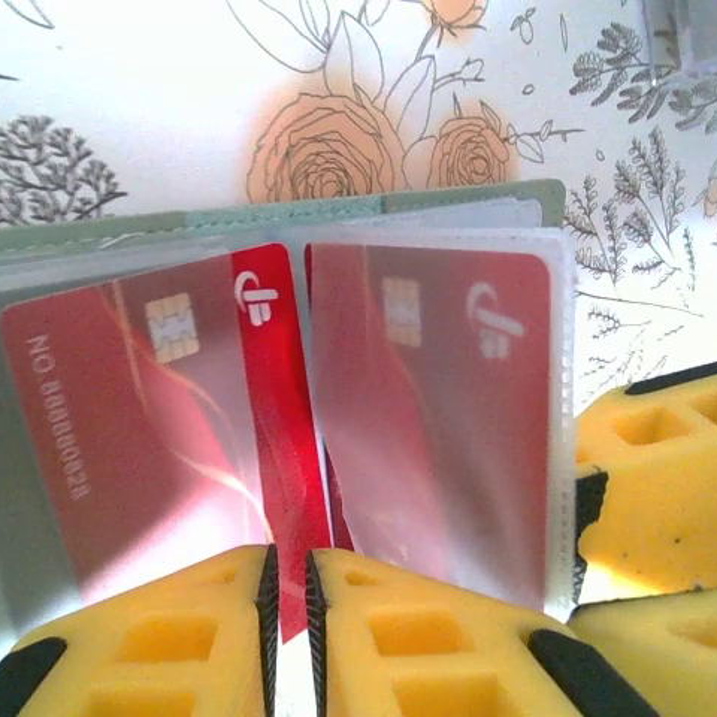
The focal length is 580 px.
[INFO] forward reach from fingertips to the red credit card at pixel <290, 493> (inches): 1.1
